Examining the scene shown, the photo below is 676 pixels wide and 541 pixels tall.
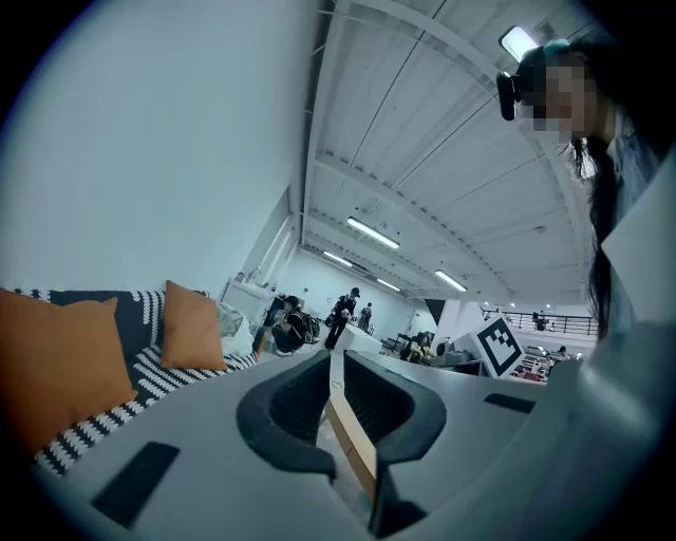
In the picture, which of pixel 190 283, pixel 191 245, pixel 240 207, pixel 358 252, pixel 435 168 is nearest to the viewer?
pixel 191 245

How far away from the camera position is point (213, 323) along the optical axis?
87.7cm

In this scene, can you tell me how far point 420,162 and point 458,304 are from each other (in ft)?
15.561

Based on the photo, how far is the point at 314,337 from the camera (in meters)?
2.322

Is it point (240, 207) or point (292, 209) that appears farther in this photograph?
point (292, 209)

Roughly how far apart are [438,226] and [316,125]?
233.7cm

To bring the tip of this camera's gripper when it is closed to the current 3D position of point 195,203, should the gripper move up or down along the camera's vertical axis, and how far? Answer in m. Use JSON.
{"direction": "up", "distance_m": 0.473}

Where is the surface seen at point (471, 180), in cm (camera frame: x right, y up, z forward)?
(159.5, 111.9, 141.3)

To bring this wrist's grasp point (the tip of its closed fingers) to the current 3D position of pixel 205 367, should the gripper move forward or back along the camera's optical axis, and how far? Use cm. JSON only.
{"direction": "forward", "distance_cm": 54.0}

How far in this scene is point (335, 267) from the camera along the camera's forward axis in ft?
15.828

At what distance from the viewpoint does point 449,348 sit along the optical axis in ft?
0.617

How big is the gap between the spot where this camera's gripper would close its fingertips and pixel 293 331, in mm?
2434

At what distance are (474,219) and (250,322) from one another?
3.170 metres

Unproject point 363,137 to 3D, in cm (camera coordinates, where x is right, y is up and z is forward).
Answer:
(31.1, 163.9, 157.0)

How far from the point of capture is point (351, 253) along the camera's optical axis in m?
4.857

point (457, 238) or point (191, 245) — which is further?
point (457, 238)

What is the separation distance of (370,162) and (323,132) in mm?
732

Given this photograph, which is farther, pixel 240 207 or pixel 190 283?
pixel 240 207

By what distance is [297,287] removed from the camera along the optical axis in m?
4.643

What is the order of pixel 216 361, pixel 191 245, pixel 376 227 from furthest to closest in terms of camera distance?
1. pixel 376 227
2. pixel 191 245
3. pixel 216 361

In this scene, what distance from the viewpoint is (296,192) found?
2.778 meters

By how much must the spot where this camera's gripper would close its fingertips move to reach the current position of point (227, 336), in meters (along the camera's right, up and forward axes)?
(-0.782, -0.389, 0.838)

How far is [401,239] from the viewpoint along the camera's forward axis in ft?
11.355

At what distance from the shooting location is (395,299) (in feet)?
16.645

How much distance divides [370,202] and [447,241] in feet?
4.994

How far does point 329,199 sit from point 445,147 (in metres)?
2.315

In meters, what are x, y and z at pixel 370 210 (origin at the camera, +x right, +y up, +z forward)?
(0.631, 1.235, 2.978)
